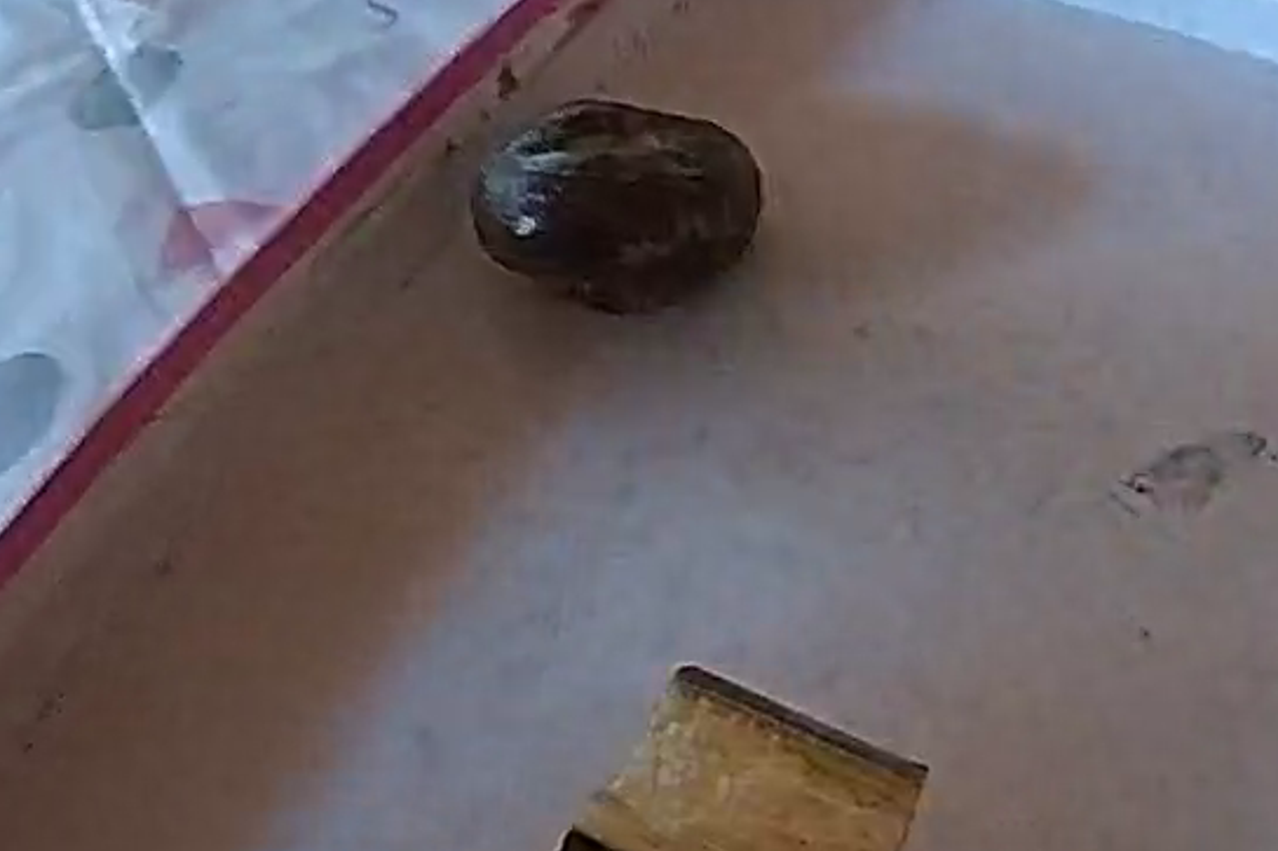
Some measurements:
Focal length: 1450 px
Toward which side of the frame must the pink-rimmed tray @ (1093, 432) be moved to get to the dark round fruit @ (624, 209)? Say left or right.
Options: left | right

left

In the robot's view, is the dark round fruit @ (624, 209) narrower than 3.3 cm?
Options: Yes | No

No

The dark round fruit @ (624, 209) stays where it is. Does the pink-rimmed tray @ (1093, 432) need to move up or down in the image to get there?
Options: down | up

up

